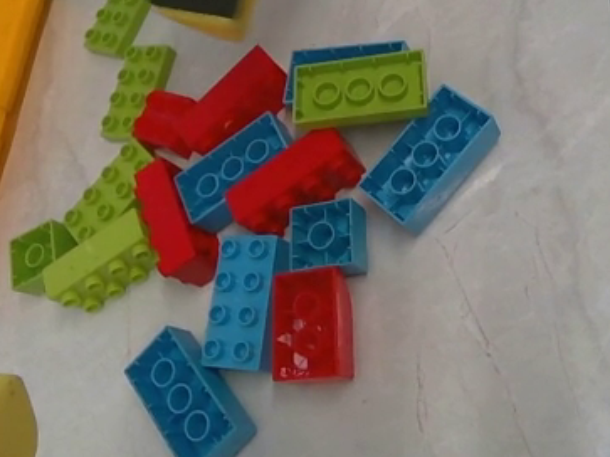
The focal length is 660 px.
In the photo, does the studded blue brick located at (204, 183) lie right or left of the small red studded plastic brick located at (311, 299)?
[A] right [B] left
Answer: B
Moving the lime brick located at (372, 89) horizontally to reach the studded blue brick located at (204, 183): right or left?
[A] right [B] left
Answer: B
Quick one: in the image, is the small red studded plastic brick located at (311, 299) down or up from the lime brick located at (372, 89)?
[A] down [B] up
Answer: A
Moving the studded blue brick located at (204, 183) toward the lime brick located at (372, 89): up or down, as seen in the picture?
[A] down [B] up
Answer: B
